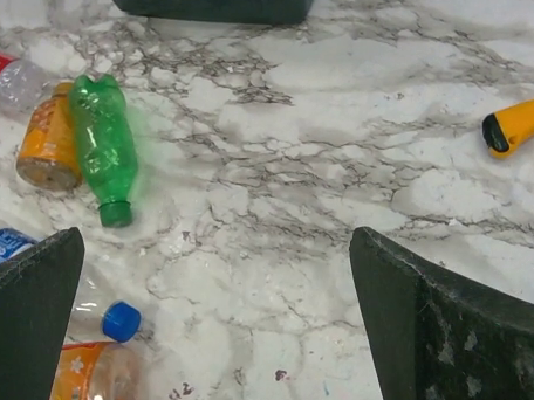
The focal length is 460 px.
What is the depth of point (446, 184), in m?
0.389
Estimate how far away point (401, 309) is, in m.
0.104
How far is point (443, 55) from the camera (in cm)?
44.5
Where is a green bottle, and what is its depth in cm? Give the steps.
Location: (104, 144)
Edges: (91, 81), (120, 225)
Size in the image = sqrt((120 - 91)^2 + (225 - 81)^2) = 147 px
Real size: about 15.4 cm
Depth = focal length * real size / size in the image = 460 * 15.4 / 147 = 48.2 cm
